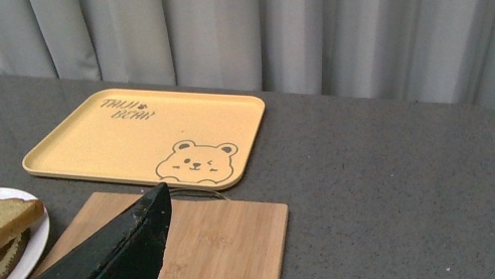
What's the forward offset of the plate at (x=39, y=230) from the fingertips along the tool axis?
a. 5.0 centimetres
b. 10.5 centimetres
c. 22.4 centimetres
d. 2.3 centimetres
c
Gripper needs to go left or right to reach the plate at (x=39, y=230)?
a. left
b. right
a
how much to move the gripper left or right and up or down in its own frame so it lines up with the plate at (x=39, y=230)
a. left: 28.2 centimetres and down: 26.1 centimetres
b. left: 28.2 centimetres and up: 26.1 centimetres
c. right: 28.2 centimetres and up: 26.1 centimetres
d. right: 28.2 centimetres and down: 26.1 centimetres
a
